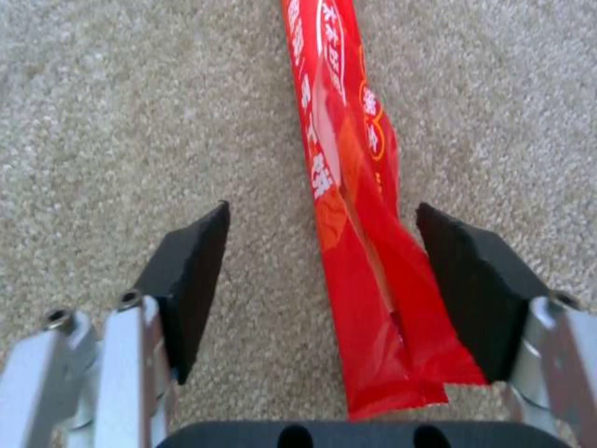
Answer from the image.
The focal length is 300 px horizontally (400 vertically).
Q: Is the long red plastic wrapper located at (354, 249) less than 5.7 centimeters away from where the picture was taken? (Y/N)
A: N.
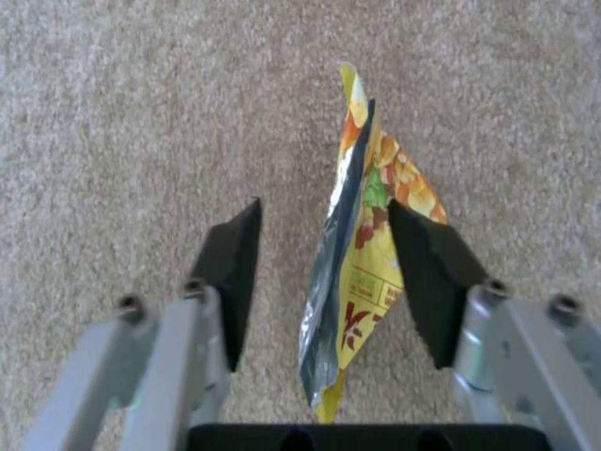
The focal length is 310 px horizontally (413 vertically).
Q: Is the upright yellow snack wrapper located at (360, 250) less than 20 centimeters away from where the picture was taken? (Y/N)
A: Y.
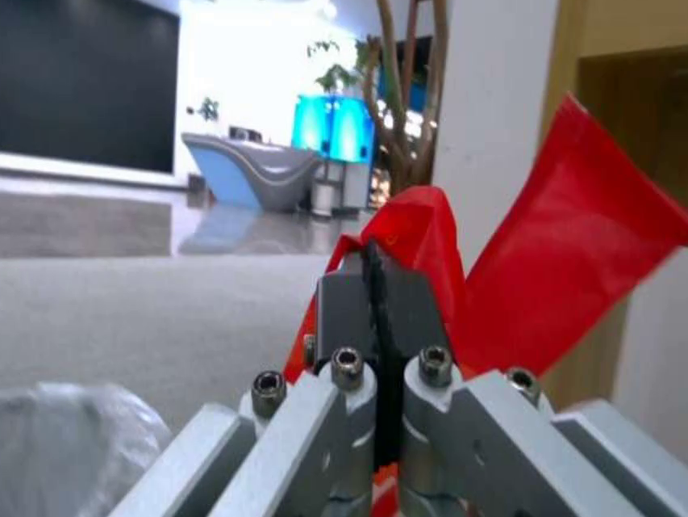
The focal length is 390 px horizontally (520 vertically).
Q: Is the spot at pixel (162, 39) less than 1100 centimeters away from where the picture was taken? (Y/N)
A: Y.
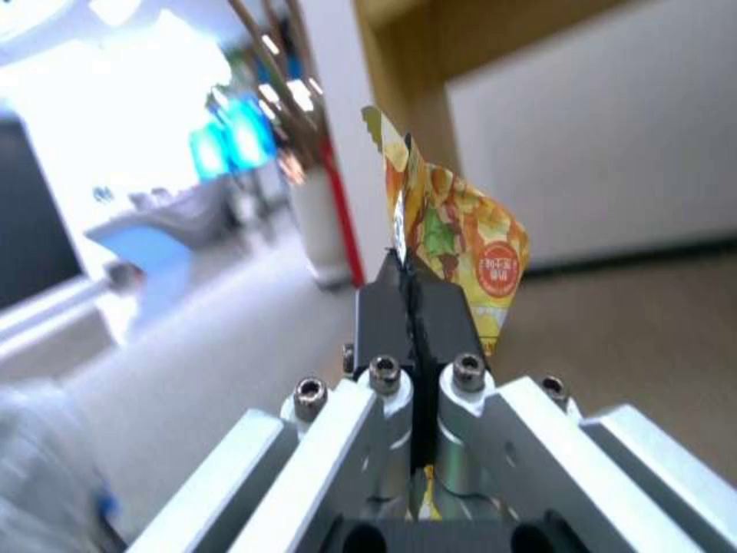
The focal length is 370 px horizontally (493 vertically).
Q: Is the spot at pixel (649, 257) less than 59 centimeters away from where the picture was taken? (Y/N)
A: N.
